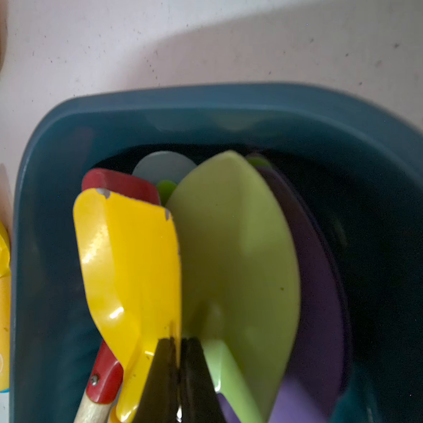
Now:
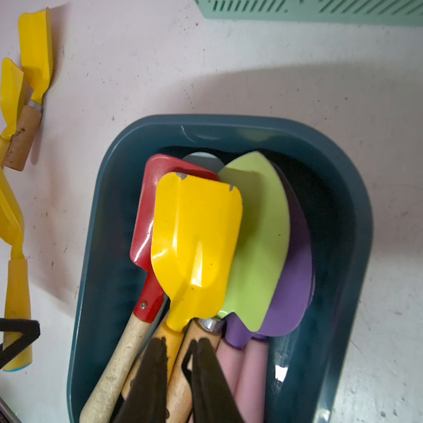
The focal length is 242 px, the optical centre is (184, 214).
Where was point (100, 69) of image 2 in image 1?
[46, 44]
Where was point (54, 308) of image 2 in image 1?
hidden
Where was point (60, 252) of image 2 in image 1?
hidden
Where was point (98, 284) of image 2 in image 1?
[43, 339]
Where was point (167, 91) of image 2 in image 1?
[126, 64]
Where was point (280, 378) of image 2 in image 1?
out of view
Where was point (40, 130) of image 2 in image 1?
out of view
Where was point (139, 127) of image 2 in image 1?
[57, 120]
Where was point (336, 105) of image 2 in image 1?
[379, 59]
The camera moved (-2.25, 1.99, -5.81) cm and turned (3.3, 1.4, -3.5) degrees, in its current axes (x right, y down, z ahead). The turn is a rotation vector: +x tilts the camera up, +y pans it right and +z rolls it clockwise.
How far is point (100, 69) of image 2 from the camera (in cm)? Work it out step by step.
In image 1: (46, 44)
Lens distortion: small, but non-square pixels can throw off triangulation
Estimated depth ≈ 27.5 cm
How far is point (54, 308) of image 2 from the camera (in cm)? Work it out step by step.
In image 1: hidden, so can't triangulate
Estimated depth ≈ 31.8 cm
